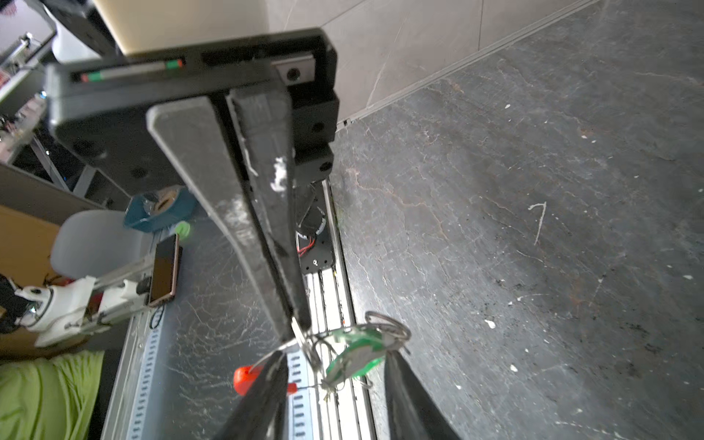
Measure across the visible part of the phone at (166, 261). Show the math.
True size ≈ 16.7 cm
Edge pixels: (160, 304), (171, 235)
Size in the image = sqrt((171 - 160)^2 + (304 - 235)^2) = 70 px
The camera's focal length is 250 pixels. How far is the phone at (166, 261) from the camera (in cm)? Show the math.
Distance = focal length * true size / size in the image = 250 * 16.7 / 70 = 59.6 cm
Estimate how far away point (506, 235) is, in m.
0.380
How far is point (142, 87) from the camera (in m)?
0.077
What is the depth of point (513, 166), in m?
0.419
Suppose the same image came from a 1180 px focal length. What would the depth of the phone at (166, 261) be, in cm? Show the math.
Distance = focal length * true size / size in the image = 1180 * 16.7 / 70 = 281.5 cm
